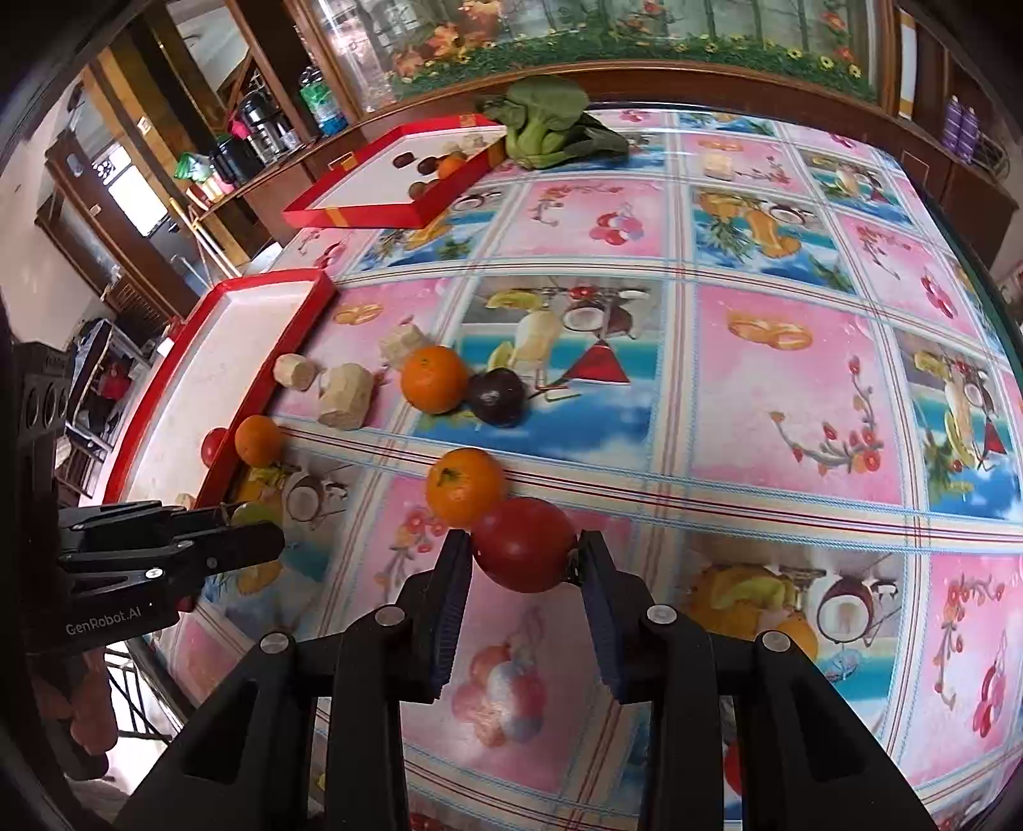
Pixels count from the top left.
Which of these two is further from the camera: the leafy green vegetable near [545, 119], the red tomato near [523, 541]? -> leafy green vegetable
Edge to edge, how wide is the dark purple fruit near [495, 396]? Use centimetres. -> 2.8
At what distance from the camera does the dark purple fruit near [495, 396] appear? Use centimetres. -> 18.2
